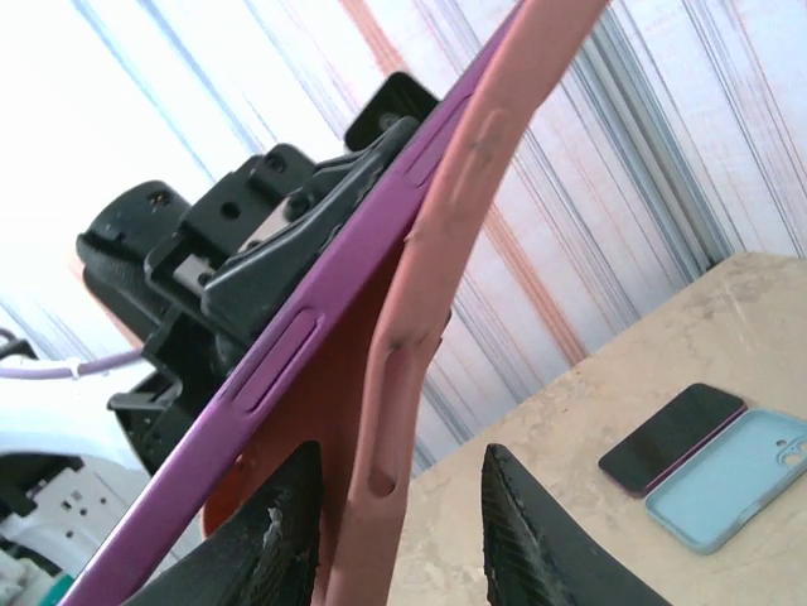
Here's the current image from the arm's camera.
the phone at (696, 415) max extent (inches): 5.7
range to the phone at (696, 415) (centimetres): 50.4
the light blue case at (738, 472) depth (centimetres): 42.8
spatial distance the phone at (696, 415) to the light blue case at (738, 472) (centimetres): 8.3
